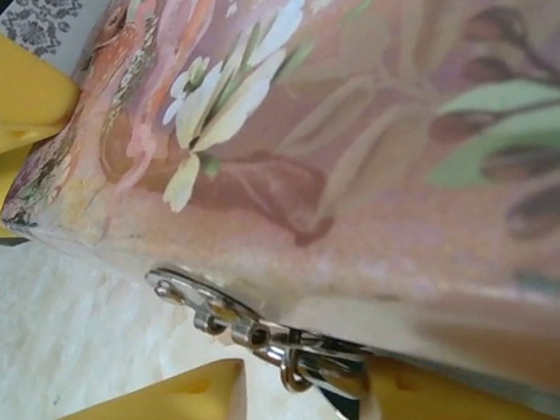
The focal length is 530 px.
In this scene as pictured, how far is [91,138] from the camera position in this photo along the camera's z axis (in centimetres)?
12.2

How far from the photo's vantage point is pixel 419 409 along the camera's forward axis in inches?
2.83

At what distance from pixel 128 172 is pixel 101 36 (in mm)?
89

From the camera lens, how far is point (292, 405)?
156 millimetres

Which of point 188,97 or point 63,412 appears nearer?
point 188,97

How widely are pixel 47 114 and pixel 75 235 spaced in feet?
0.19

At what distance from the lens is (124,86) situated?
0.12 m

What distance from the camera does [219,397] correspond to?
0.08 metres

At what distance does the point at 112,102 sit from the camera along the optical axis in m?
0.12

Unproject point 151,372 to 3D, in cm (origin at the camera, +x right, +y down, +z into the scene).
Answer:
(-5.3, 6.7, 22.4)

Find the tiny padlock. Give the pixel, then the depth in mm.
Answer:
[308, 369], 91 mm

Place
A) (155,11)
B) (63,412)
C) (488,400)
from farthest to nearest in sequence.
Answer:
(63,412)
(155,11)
(488,400)

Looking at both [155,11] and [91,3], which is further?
[91,3]

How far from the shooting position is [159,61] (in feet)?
0.35

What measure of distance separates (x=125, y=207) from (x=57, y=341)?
0.27m

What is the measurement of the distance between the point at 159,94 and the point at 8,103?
0.07m

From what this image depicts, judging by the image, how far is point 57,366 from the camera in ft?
1.00

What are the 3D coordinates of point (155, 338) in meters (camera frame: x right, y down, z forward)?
(-0.054, 0.056, 0.233)
